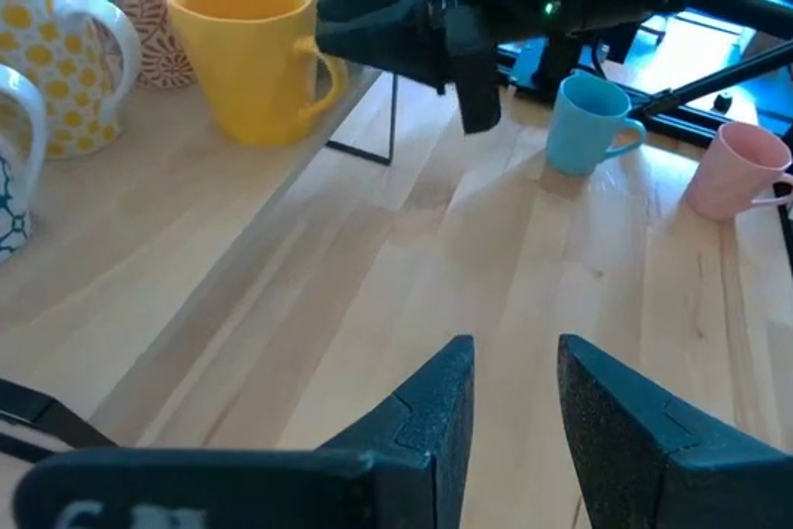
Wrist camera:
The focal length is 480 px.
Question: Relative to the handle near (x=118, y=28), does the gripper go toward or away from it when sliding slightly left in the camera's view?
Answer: toward

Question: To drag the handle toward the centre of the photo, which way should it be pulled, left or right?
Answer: right

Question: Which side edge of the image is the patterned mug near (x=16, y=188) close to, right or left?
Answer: left

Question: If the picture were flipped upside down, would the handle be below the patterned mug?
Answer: yes

